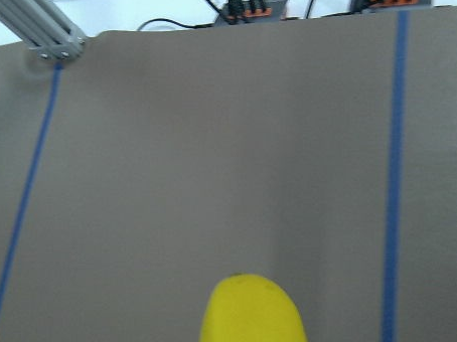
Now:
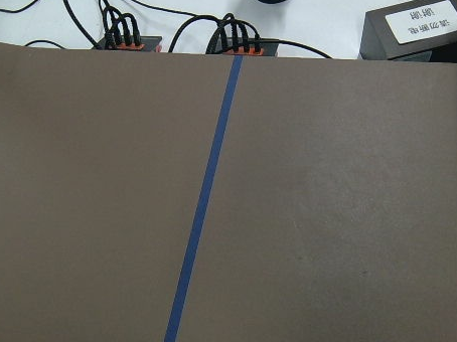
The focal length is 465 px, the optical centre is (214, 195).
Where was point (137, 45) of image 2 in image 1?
[264, 11]
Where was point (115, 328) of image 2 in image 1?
[308, 338]
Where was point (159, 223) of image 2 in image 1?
[339, 219]
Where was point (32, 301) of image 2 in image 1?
hidden
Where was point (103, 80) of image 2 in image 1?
[245, 60]
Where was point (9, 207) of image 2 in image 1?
[169, 210]
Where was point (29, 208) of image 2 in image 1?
[190, 210]
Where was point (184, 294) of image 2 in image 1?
[383, 299]
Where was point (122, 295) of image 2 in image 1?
[310, 301]
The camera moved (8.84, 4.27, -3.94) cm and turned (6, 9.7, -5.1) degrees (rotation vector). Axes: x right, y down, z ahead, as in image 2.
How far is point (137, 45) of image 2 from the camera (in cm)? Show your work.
In image 1: (264, 11)
Lens distortion: small
With the camera's turn undone = (264, 11) rotated by (-6, -9.7, 5.1) degrees = (198, 68)
Parallax in x = 198 - 137 = 61 px
Pixels from centre = 198 - 214 = -16 px
Depth = (focal length × move right - pixels from centre × move ahead) / parallax = (465 × 8.84 - (-16) × (-3.94)) / 61 = (4110.6 - 63.04) / 61 = 4047.56 / 61 = 66.4 cm
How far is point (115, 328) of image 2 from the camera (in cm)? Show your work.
In image 1: (308, 338)
Lens distortion: small
With the camera's turn undone = (308, 338) rotated by (-6, -9.7, 5.1) degrees = (215, 395)
Parallax in x = 215 - 115 = 100 px
Pixels from centre = 215 - 214 = 1 px
Depth = (focal length × move right - pixels from centre × move ahead) / parallax = (465 × 8.84 - 1 × (-3.94)) / 100 = (4110.6 - (-3.94)) / 100 = 4114.54 / 100 = 41.1 cm
